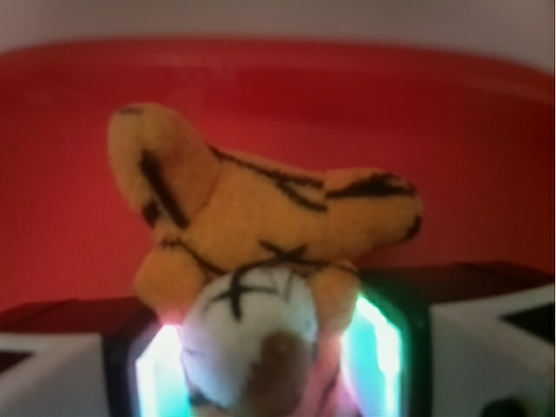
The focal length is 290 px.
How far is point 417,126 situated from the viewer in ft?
0.310

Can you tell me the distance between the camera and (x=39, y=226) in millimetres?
103

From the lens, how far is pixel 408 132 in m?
0.095

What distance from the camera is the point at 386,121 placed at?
0.095m

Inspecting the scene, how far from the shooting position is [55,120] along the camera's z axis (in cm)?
10.5
